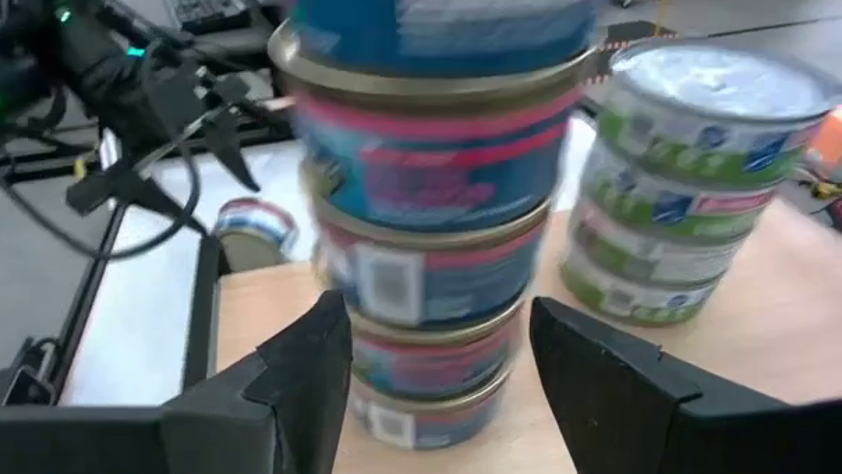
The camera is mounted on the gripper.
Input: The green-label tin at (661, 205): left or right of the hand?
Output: That's right.
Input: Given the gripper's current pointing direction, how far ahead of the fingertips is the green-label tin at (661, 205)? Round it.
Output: Around 9 centimeters forward.
